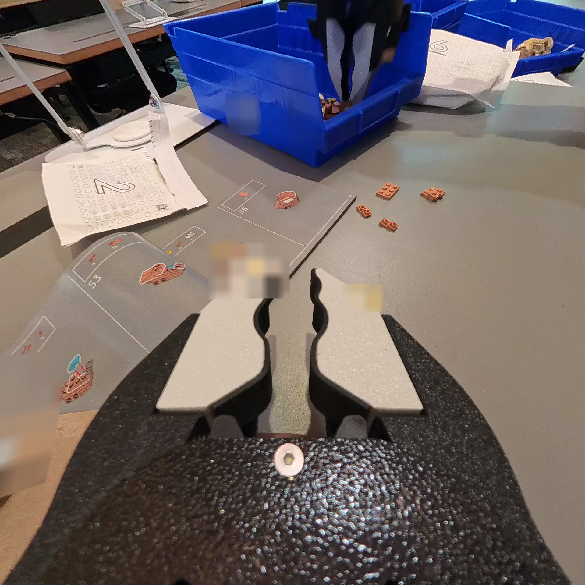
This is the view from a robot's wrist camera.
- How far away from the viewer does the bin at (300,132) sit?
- about 27.9 cm
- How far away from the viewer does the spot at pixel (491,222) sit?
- about 23.6 cm
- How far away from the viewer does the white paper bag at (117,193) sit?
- about 28.1 cm
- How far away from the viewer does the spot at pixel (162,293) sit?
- about 16.6 cm
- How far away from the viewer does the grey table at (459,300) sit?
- about 19.1 cm
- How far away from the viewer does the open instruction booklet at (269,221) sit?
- about 25.2 cm
